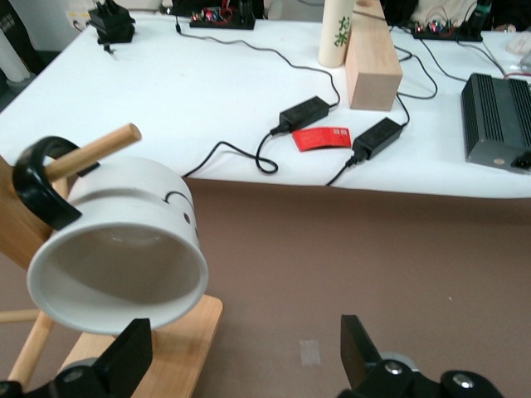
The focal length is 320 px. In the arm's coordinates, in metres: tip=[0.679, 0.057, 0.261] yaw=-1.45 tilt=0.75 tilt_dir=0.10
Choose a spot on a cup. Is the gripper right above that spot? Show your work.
Cup: pixel (122, 261)
Where the gripper would land: (258, 395)
Offset right in the image ≈ -0.101 m
Offset up in the image ≈ 0.066 m
Image right, in the arm's axes = (cos(yaw), sin(yaw)) = (cos(-1.45), sin(-1.45)) = (0.121, -0.993)
Image up, in the arm's axes = (-sin(yaw), cos(yaw)) = (0.993, 0.121)
Move = offset right · image right + offset up · image up = -0.101 · (0.121, -0.993) + 0.066 · (0.993, 0.121) = (0.053, 0.108) m
Target = tip + move = (0.679, 0.057) + (0.053, 0.108) = (0.732, 0.165) m
Length of the move = √(0.053² + 0.108²) = 0.120 m
Lined up (within 0.02 m)? 0.120 ≥ 0.02, so no
